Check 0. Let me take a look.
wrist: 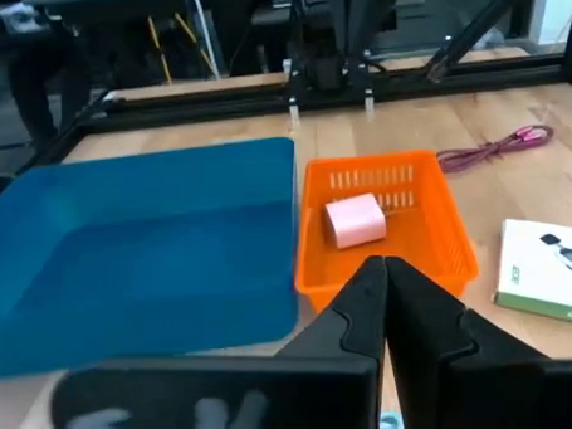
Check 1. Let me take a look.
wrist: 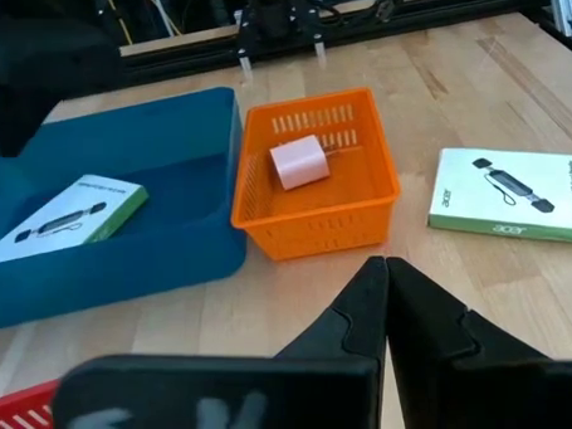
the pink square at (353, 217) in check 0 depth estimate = 341 millimetres
